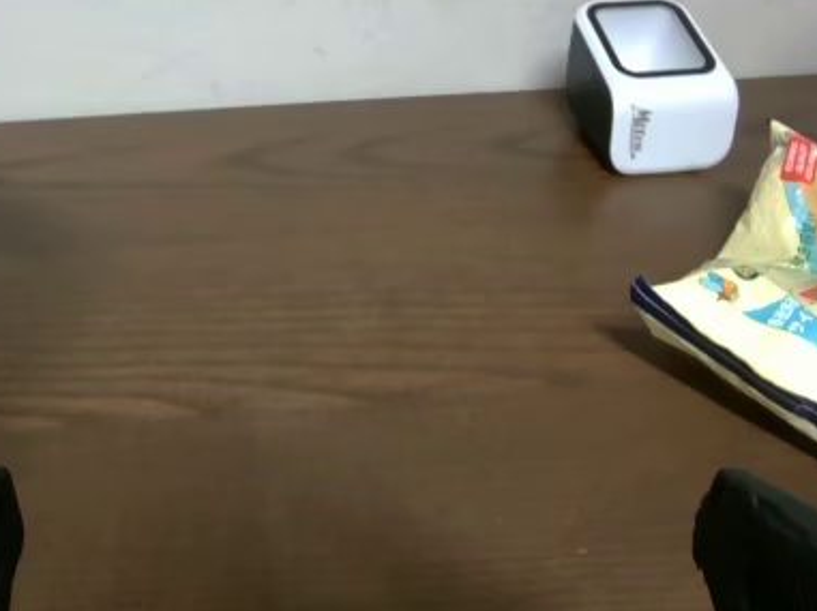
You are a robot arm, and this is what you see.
fingers to the yellow snack bag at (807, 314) forward along the approach axis - 19.8 centimetres
the yellow snack bag L/R of the jaws - right
